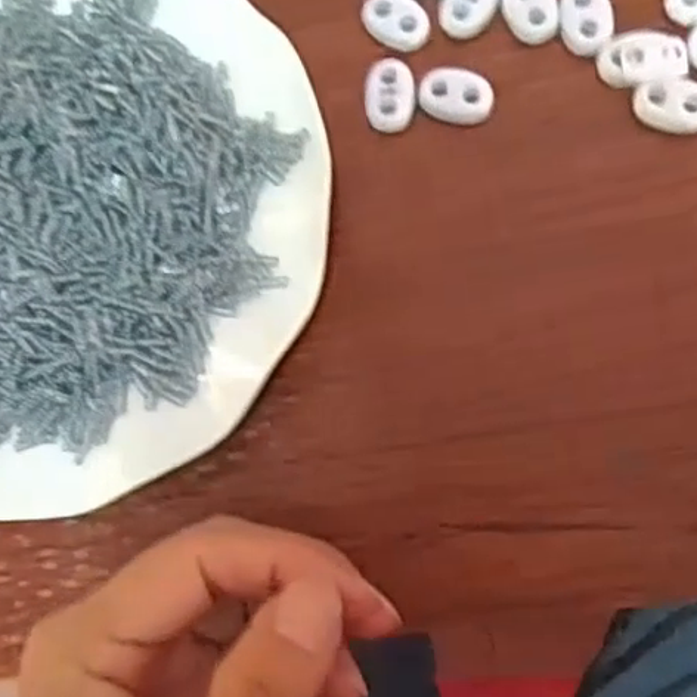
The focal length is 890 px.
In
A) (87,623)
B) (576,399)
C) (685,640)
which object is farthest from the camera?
(685,640)

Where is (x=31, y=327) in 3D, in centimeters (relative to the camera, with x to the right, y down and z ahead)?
(-9.8, -0.6, 27.2)

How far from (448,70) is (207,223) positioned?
0.293 ft

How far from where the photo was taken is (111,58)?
0.288 meters

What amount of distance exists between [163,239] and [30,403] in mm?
65

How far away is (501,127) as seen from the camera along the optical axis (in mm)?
287

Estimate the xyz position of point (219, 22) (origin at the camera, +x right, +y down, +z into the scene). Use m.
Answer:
(-0.041, -0.101, 0.285)

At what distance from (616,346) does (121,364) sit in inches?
5.87

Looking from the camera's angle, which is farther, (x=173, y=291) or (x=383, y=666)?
(x=383, y=666)

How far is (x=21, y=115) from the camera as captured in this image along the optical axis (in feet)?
0.938

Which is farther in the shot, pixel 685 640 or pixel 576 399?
pixel 685 640

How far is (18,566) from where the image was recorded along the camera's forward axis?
0.272 m

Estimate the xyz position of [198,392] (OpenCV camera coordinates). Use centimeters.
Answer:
(-4.4, 1.3, 26.0)

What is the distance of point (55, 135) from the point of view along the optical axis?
0.284 meters

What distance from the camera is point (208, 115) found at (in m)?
0.278

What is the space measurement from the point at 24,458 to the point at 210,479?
5.6 centimetres

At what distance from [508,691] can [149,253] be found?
0.325 m

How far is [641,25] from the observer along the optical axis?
0.938ft

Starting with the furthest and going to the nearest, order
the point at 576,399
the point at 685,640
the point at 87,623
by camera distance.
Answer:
the point at 685,640, the point at 576,399, the point at 87,623

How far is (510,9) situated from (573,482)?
0.149 m

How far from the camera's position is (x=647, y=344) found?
0.267 meters

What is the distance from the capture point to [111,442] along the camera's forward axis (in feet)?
0.856

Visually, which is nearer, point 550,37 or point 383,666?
point 550,37
